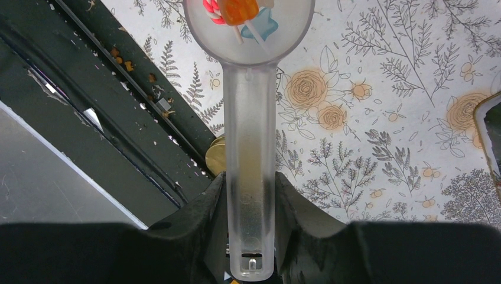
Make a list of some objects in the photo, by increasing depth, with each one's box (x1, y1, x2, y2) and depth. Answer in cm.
- blue star candy: [241, 8, 278, 41], 10.4 cm
- gold coin: [206, 144, 226, 175], 29.0 cm

